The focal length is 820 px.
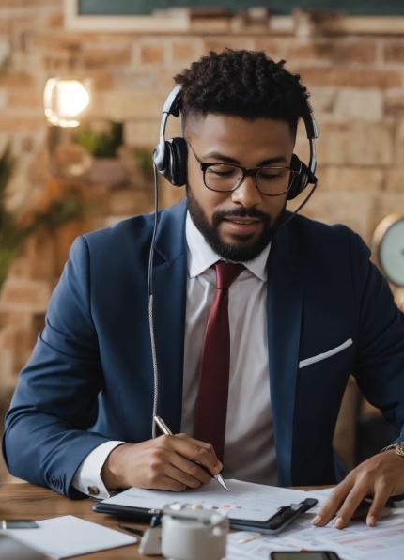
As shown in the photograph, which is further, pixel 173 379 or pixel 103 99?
pixel 103 99

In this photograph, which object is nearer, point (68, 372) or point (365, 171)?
point (68, 372)

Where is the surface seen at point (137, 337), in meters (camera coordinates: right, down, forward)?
(-0.12, 0.11, 1.52)

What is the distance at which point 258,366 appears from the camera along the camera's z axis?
1.59 metres

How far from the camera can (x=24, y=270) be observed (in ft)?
9.95

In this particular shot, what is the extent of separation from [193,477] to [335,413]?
0.48 metres

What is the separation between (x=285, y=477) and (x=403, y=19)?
6.64 feet

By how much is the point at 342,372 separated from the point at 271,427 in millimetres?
171

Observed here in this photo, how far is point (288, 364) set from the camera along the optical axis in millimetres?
1527

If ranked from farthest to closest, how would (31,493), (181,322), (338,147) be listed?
(338,147) > (181,322) > (31,493)

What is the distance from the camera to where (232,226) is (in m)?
1.53

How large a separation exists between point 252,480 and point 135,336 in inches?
13.8

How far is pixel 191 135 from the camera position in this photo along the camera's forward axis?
5.28 feet

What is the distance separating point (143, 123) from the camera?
3.04 metres

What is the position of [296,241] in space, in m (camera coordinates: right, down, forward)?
(0.19, -0.08, 1.69)

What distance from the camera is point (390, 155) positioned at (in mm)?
2993

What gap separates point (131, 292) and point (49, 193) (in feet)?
5.18

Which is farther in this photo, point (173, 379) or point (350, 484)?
point (173, 379)

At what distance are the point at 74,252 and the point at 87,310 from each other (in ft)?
0.43

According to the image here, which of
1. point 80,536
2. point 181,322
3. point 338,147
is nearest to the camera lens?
point 80,536

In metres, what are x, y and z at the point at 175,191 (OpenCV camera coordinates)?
(-0.10, -0.33, 3.03)

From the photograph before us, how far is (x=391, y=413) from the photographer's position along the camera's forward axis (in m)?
1.60

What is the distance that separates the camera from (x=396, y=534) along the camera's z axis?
1.08 metres
